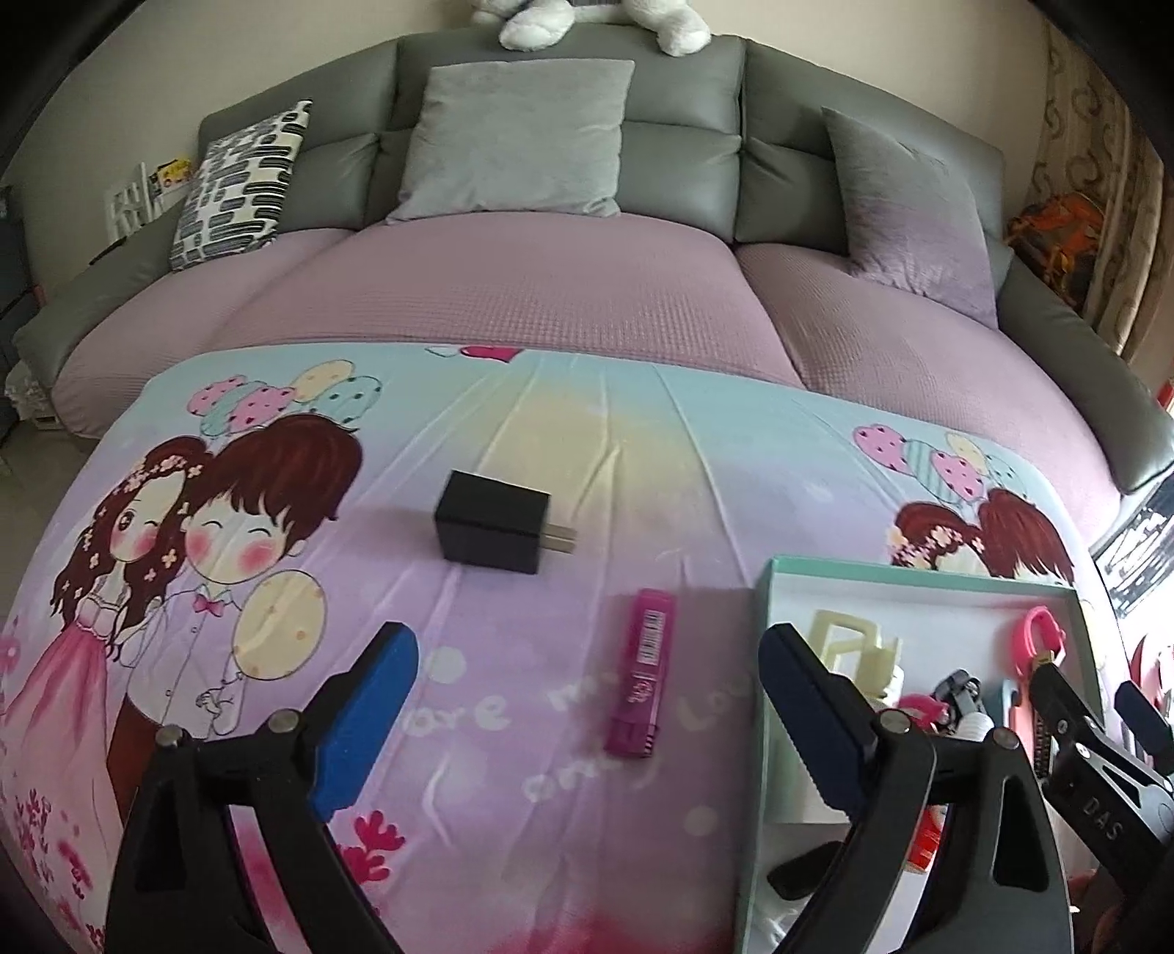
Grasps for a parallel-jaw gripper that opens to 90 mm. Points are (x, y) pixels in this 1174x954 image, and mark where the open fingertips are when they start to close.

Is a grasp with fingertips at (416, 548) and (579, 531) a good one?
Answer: Yes

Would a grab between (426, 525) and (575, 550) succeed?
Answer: Yes

